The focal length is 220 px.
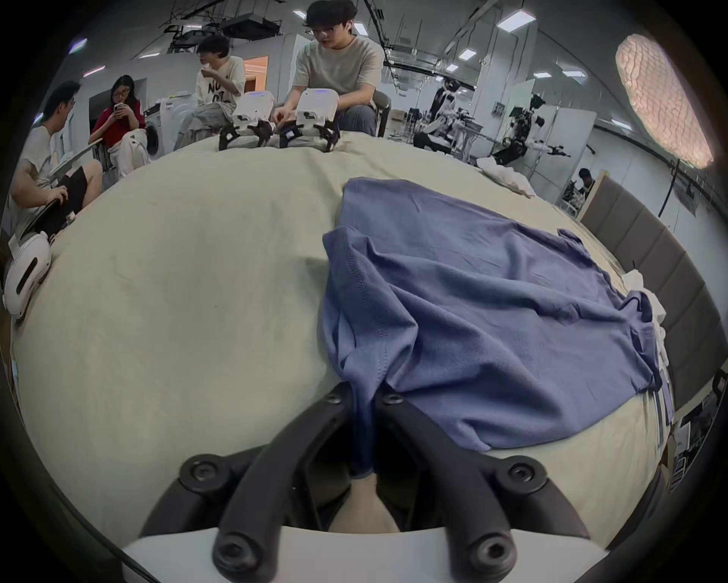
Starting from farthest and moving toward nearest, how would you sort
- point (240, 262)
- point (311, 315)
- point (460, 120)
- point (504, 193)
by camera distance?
point (460, 120), point (504, 193), point (240, 262), point (311, 315)

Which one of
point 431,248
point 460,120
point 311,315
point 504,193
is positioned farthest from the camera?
point 460,120

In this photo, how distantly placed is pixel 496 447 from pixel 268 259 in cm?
20.7

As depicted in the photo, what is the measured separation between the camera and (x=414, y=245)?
0.644 ft

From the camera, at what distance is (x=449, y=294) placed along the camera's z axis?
145 millimetres

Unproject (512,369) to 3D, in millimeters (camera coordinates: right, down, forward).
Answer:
(83, 43, 96)

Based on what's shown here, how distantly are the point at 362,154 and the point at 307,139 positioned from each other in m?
0.174

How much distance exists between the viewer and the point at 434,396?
0.103m

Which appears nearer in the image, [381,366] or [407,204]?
[381,366]

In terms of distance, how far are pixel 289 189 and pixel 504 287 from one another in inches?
10.50

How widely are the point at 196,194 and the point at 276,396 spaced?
307 mm

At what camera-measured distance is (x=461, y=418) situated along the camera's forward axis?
9.4 cm

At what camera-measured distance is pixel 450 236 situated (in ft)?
0.718

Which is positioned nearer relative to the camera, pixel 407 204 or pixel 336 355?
pixel 336 355

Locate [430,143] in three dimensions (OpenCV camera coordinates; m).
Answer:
(1.130, -2.536, 3.002)

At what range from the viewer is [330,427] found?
70 millimetres

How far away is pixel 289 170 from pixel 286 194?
103mm

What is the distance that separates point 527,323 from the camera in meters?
0.141

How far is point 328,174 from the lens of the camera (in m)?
0.306

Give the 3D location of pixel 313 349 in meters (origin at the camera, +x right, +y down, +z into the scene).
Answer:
(-0.029, 0.032, 0.117)

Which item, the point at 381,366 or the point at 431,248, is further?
the point at 431,248

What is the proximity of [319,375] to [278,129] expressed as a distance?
2.021 ft

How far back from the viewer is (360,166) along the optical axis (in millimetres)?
360
